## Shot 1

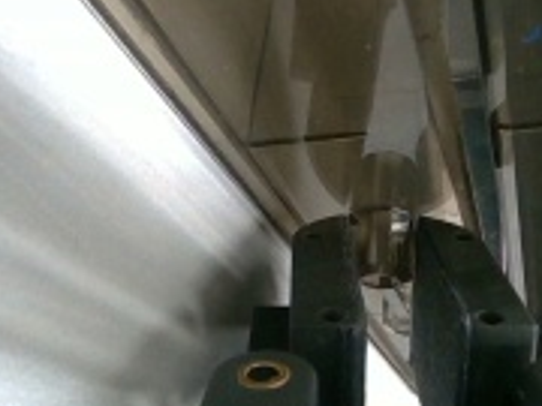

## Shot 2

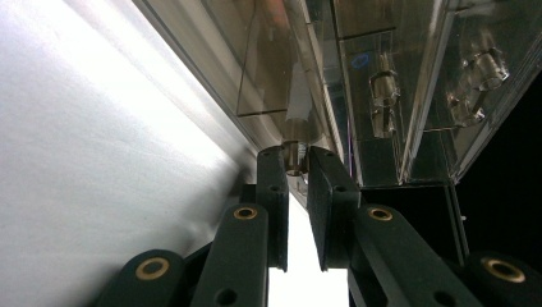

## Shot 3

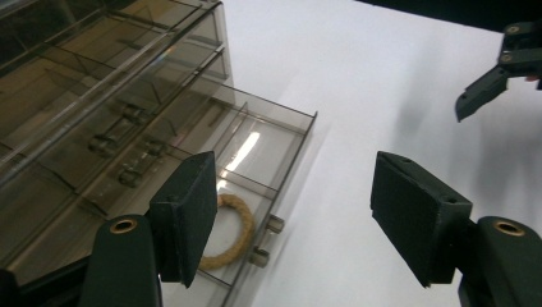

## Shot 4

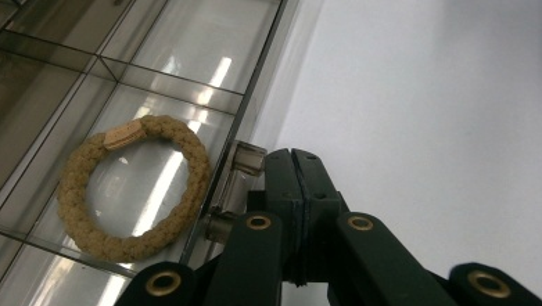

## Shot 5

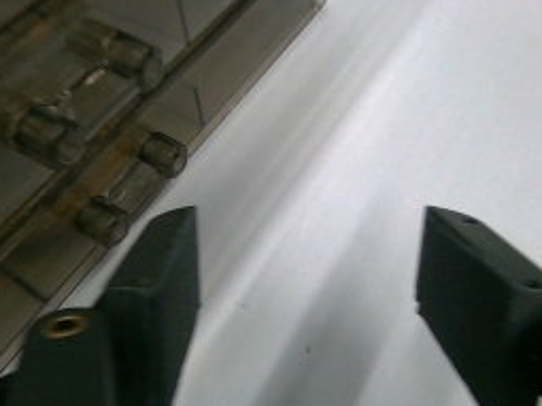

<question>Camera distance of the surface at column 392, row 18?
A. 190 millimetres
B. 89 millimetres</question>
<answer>A. 190 millimetres</answer>
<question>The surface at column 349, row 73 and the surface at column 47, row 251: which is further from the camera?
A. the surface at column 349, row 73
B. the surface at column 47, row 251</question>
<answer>A. the surface at column 349, row 73</answer>
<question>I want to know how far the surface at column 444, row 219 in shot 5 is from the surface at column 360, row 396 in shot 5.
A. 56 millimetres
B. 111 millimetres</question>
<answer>A. 56 millimetres</answer>
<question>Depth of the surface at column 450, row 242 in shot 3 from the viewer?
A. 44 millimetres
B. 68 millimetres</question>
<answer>B. 68 millimetres</answer>
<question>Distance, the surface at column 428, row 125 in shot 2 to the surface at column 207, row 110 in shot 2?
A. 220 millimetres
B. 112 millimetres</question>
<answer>B. 112 millimetres</answer>
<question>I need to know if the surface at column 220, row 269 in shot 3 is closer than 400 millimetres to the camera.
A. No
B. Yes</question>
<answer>B. Yes</answer>
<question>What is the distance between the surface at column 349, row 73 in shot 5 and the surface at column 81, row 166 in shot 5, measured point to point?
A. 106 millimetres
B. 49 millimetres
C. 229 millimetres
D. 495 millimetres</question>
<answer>A. 106 millimetres</answer>
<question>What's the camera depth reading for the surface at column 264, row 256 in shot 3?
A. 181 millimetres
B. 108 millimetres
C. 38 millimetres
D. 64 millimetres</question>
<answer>A. 181 millimetres</answer>
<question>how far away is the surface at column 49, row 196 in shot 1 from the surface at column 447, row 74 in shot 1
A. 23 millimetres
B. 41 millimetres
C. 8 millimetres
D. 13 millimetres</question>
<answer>B. 41 millimetres</answer>
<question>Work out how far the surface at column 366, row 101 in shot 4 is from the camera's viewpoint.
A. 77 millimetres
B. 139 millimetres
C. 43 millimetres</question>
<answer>B. 139 millimetres</answer>
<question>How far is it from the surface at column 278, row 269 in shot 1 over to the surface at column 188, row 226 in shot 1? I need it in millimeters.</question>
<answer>19 millimetres</answer>
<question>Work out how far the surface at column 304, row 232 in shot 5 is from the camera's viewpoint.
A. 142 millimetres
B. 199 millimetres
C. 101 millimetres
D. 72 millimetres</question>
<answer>A. 142 millimetres</answer>
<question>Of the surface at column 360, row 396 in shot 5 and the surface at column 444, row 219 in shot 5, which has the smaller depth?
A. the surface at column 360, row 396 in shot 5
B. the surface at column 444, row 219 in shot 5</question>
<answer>B. the surface at column 444, row 219 in shot 5</answer>
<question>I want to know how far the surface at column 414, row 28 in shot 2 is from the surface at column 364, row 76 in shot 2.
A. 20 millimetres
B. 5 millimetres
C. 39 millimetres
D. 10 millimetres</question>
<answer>A. 20 millimetres</answer>
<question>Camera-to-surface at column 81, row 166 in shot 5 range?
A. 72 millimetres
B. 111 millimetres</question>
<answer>B. 111 millimetres</answer>
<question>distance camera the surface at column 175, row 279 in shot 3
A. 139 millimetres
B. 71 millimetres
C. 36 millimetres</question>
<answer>B. 71 millimetres</answer>
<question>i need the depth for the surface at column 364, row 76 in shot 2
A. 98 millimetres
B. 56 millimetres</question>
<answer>A. 98 millimetres</answer>
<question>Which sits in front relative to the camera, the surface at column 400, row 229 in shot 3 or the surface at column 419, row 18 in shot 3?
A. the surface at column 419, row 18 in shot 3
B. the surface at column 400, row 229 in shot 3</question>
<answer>B. the surface at column 400, row 229 in shot 3</answer>
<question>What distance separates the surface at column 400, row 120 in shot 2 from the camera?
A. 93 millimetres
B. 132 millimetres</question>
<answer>B. 132 millimetres</answer>
